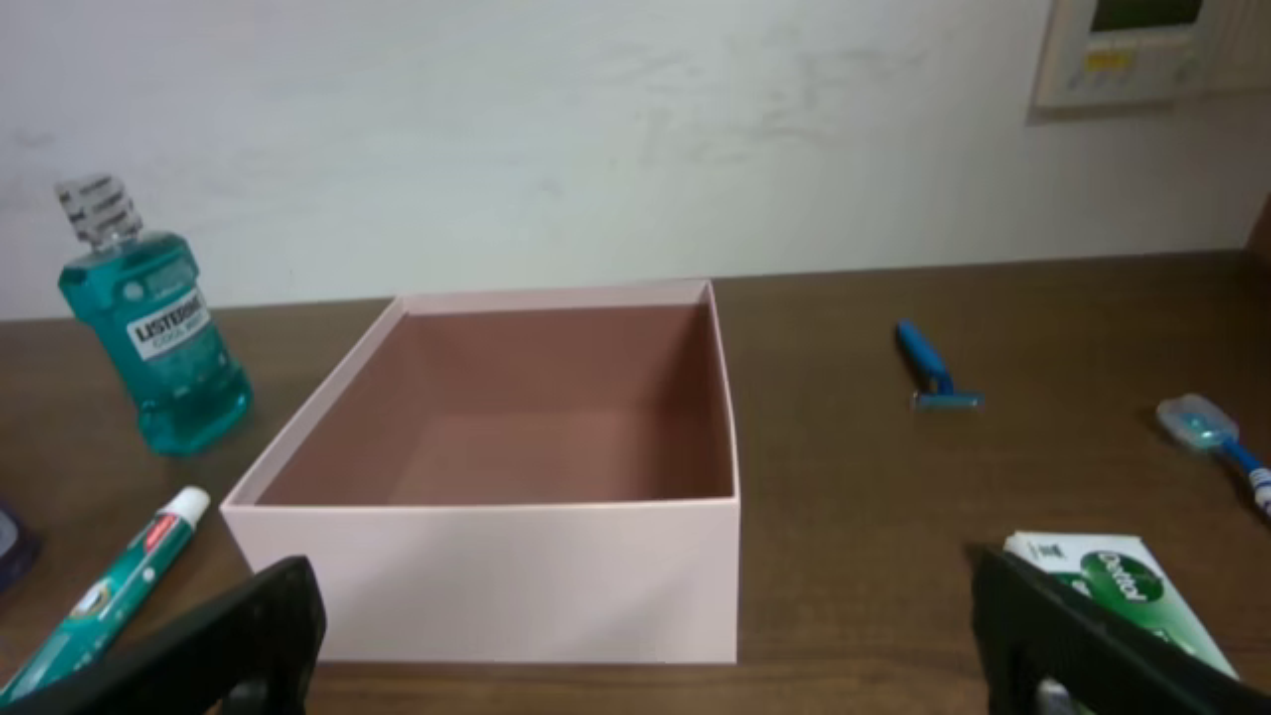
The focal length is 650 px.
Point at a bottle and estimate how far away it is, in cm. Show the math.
Position in the image: (130, 288)
Edges: (76, 181), (219, 436)
Size in the image = sqrt((219 - 76)^2 + (436 - 181)^2) = 292 px
Real size: about 17.7 cm
Distance from the camera = focal length * real size / size in the image = 650 * 17.7 / 292 = 39.4 cm
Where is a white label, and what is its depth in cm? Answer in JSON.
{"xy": [169, 326], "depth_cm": 40.1}
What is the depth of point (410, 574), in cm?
24.8
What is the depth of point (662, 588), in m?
0.242
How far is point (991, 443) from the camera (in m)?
0.381
